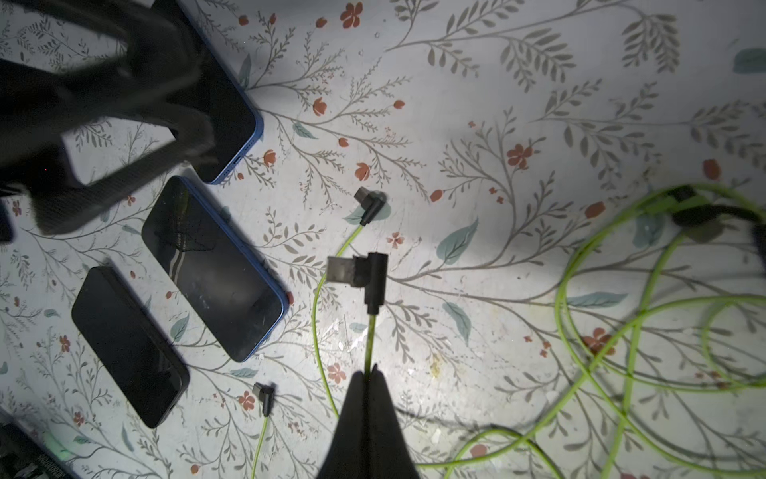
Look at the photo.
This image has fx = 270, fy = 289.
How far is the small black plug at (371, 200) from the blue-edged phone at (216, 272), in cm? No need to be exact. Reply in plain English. From the small black plug at (371, 200) to the blue-edged phone at (216, 272) it is 14 centimetres.
